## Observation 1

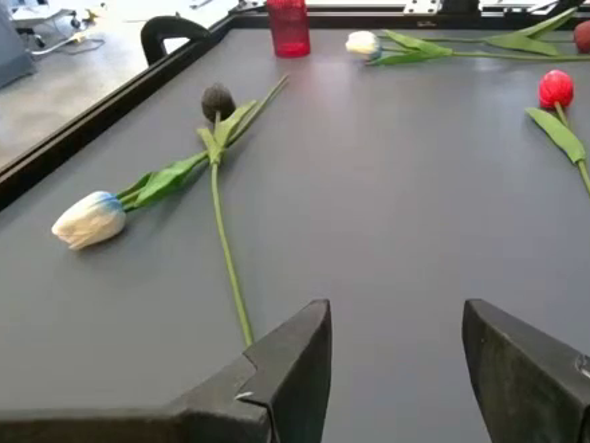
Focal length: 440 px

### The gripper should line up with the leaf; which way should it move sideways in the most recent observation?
right

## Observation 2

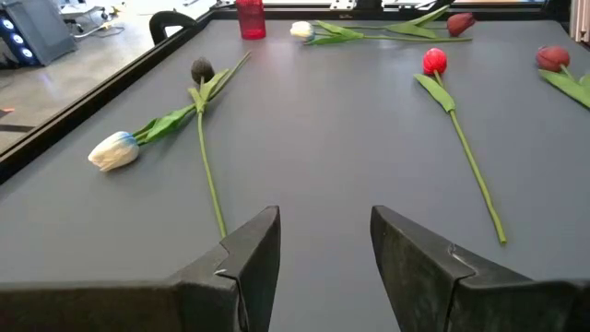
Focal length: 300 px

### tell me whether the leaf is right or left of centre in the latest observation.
right

